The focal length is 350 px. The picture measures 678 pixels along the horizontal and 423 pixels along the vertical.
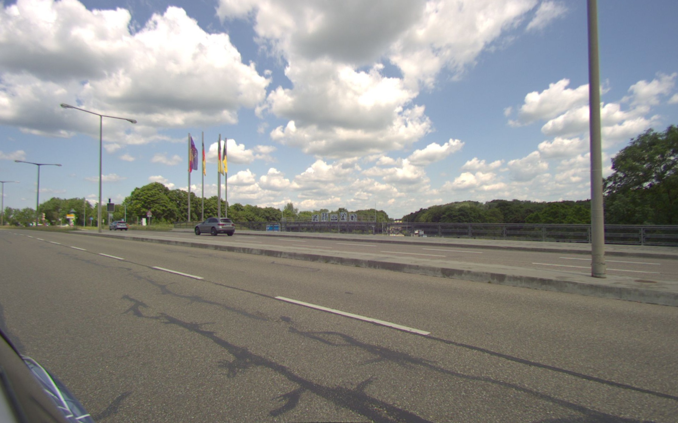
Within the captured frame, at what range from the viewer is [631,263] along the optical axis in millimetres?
11483

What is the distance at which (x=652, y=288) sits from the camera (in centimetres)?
552

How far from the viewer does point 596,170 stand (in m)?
6.54

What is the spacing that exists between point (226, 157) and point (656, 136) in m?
74.0

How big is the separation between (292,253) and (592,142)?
8308 millimetres

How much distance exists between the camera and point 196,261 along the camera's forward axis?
11.6m

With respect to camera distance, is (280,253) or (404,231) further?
(404,231)

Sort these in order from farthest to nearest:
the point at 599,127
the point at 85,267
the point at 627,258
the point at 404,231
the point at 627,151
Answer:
the point at 404,231
the point at 627,151
the point at 627,258
the point at 85,267
the point at 599,127

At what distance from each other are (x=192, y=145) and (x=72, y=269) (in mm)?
69442

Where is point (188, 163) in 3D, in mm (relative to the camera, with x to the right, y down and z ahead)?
(-30952, -9690, 74865)

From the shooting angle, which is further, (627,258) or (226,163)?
(226,163)

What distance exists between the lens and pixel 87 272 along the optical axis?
9773 mm

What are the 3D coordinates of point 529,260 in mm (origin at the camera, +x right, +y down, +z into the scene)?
(6698, 1680, 12079)

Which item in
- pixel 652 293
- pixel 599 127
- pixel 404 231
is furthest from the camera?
pixel 404 231

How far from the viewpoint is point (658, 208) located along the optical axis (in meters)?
18.5

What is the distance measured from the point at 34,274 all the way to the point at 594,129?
44.9ft

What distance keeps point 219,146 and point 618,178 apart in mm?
69945

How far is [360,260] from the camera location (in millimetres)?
9447

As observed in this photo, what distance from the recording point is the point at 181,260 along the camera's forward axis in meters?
12.1

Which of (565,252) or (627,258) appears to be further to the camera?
(565,252)

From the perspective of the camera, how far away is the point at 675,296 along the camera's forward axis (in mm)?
5314

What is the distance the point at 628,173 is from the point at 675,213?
2.91 meters

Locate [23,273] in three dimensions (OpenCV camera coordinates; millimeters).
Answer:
(-8764, 1728, 9952)
